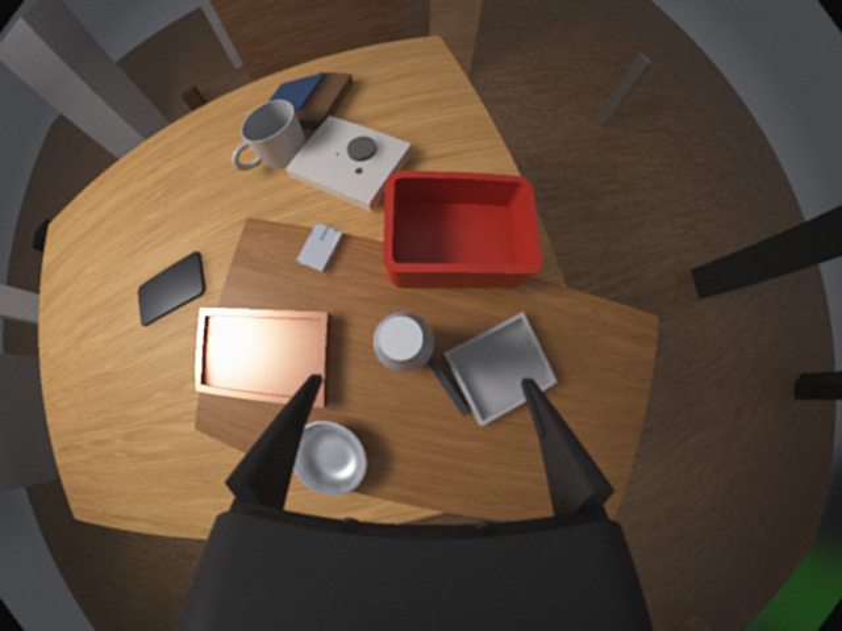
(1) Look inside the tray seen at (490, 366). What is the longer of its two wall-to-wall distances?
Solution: 9.5 centimeters
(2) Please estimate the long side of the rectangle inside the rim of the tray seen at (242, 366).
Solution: 16.8 centimeters
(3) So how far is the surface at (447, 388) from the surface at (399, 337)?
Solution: 14.1 centimeters
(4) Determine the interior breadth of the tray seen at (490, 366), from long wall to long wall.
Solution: 8.4 centimeters
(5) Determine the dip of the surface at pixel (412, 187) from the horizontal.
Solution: 90°
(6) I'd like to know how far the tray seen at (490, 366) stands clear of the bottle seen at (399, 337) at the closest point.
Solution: 1.6 centimeters
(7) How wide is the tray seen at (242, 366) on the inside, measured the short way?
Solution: 9.2 centimeters
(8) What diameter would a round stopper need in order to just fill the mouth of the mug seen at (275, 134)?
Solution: 7.6 centimeters
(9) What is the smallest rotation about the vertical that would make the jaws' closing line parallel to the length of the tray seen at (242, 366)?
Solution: 0°
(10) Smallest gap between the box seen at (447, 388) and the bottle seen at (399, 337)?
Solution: 0.4 centimeters
